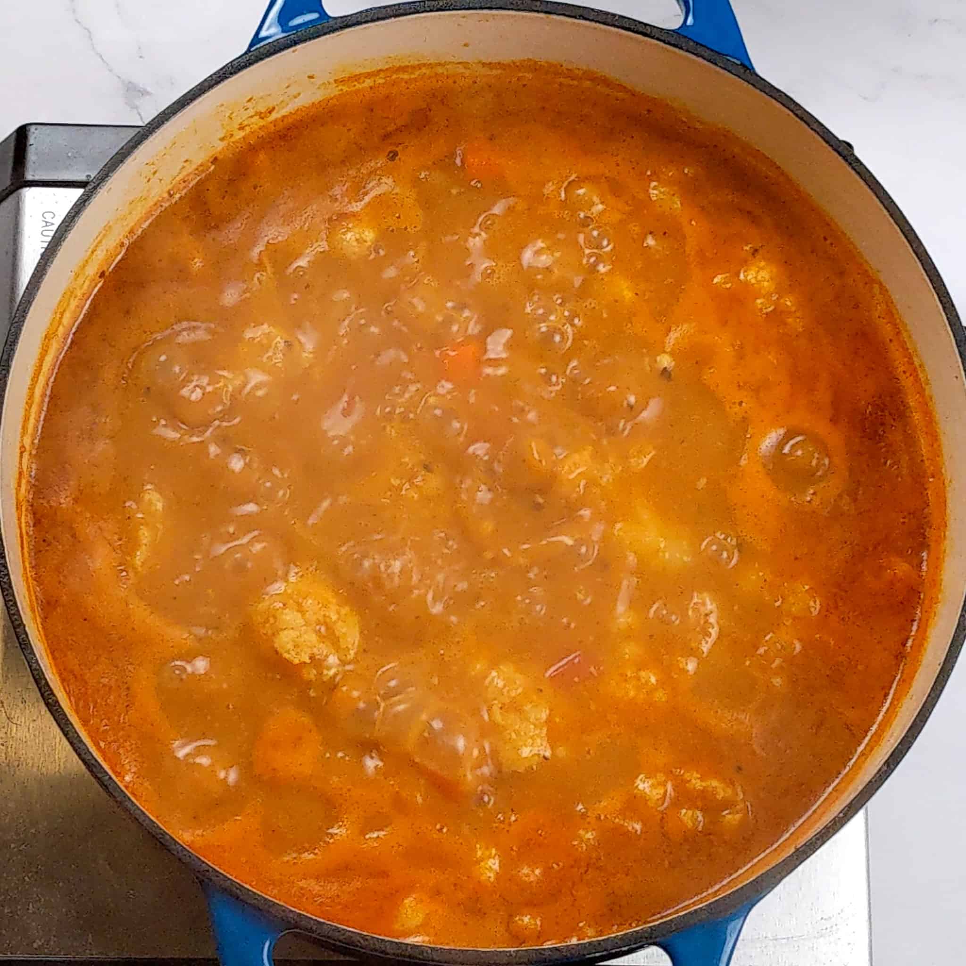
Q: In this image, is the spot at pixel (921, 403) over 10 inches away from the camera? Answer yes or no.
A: Yes
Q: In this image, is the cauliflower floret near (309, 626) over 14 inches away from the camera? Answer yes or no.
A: Yes
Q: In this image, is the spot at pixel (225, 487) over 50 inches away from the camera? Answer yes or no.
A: No
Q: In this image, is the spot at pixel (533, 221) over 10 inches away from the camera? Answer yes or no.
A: Yes
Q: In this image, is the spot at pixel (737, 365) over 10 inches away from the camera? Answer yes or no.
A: Yes
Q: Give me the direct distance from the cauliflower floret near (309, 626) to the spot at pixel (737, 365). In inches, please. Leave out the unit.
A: 5.8
